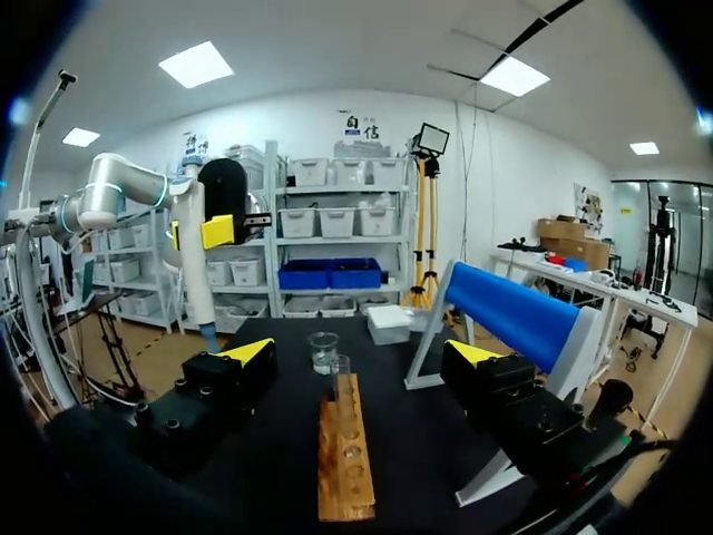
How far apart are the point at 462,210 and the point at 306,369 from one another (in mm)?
2507

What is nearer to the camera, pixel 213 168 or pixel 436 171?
pixel 213 168

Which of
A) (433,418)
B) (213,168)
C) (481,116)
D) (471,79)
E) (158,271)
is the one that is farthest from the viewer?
(481,116)

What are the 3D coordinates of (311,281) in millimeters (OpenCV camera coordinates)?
(-404, 168, 1873)

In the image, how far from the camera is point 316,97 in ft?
7.026

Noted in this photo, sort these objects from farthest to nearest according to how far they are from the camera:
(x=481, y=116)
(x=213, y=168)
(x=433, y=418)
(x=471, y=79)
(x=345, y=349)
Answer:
1. (x=481, y=116)
2. (x=471, y=79)
3. (x=345, y=349)
4. (x=433, y=418)
5. (x=213, y=168)

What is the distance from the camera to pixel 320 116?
7.179ft

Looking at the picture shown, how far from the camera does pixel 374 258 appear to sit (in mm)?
2470

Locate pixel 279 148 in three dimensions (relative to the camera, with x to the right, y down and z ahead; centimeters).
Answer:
(-87.9, -119.6, 220.7)

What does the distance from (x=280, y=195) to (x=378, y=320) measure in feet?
5.746

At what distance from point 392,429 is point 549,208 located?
3739 millimetres

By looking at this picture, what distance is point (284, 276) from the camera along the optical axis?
6.060 feet

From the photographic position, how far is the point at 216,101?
6.313 ft

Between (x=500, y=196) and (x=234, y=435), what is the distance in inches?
125.56

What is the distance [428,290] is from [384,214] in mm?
832

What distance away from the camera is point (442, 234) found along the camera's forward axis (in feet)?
8.213

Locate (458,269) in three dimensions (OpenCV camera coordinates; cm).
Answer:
(16.5, 1.4, 37.6)

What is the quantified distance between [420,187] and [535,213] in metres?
2.155

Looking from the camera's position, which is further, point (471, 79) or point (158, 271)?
point (158, 271)

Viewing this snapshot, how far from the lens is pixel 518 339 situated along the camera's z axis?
202mm

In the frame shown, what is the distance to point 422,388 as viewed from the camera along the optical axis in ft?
1.408

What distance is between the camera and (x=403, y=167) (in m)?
1.818

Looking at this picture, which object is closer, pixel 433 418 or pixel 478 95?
pixel 433 418
